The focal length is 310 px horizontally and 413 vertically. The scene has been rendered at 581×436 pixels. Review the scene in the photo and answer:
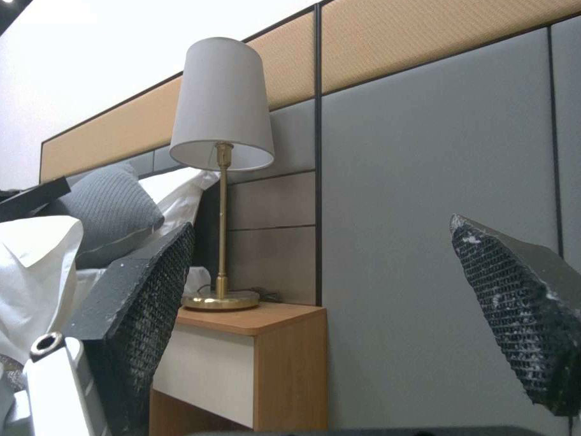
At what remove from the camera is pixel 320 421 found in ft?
2.389

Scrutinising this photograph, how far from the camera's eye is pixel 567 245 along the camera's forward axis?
0.525 m

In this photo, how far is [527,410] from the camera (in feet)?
1.751

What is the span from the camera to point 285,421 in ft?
2.067

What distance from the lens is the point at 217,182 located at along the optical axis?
41.09 inches

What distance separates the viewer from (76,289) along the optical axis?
64.9 cm
